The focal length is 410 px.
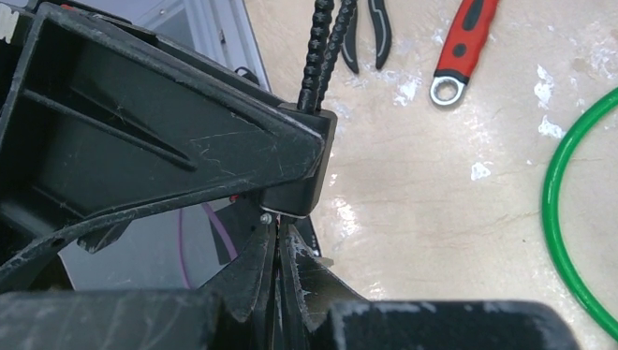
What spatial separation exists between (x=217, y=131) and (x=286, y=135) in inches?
0.76

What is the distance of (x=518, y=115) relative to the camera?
387mm

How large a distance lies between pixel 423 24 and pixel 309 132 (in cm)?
37.6

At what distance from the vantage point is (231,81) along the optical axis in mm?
151

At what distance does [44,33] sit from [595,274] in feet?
1.342

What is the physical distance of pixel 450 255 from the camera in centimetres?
39.5

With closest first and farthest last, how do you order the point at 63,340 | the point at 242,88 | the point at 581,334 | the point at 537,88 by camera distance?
the point at 63,340 → the point at 242,88 → the point at 581,334 → the point at 537,88

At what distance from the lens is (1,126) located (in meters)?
0.102

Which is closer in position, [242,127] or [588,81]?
[242,127]

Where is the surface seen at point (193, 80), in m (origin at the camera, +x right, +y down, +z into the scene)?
(-0.031, -0.025, 0.106)

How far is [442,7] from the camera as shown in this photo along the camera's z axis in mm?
429

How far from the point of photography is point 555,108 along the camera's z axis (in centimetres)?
37.5

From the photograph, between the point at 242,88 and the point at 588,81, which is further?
the point at 588,81

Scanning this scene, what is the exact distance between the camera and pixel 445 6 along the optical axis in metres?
0.428

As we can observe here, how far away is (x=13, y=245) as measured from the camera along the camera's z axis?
126 millimetres

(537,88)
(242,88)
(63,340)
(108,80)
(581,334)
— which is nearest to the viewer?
(63,340)

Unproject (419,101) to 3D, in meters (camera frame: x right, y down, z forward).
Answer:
(0.114, -0.076, 0.426)

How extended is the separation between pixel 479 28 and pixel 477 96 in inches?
2.57

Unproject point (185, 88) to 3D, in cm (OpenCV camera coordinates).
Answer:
(-3.4, -2.4, 11.0)

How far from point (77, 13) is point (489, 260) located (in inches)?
14.90

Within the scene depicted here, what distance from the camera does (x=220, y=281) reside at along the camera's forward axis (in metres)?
0.087

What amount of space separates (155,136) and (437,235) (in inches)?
13.42

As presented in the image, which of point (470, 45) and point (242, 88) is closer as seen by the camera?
point (242, 88)
